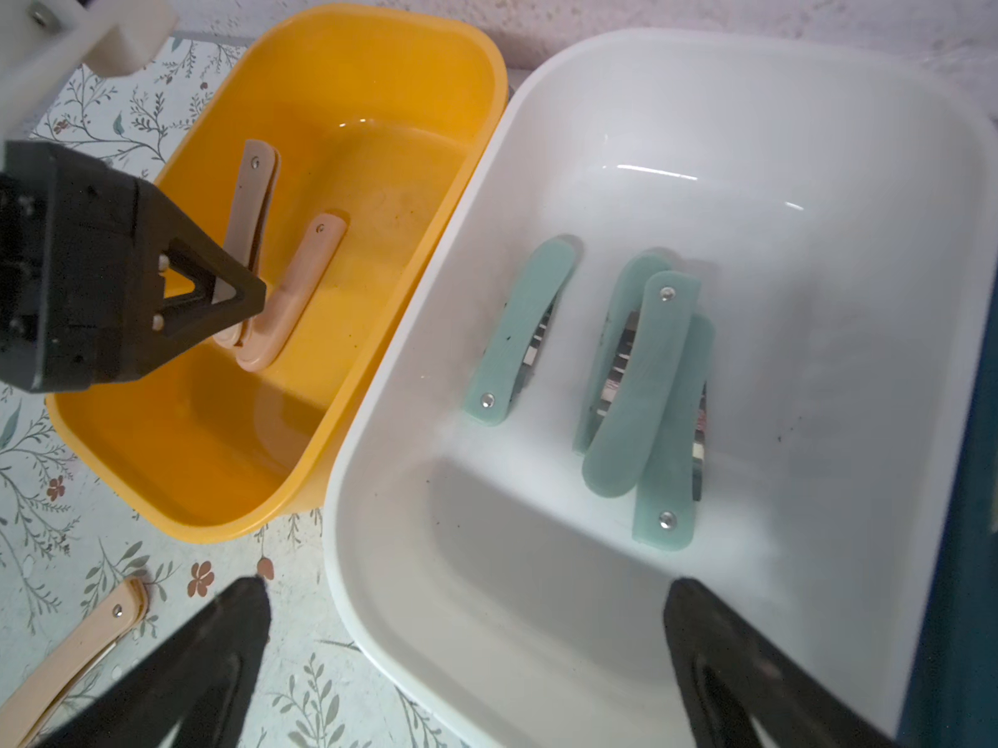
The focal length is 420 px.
How far apart are the fingertips and the mint knives at pixel (637, 381)?
A. 6.7 cm
B. 12.1 cm
C. 2.1 cm
D. 3.8 cm
Answer: B
wrist camera: gripper needs up or down to point at the white bin at pixel (715, 96)?
A. down
B. up
Answer: B
How far does the TCP still need to travel forward to reach the level of the white bin at pixel (715, 96)?
A. 15.3 cm
B. 9.0 cm
C. 26.1 cm
Answer: A
Measure the sideways offset of the white bin at pixel (715, 96) from the jaws.
A. right 10.8 cm
B. left 10.8 cm
Answer: A
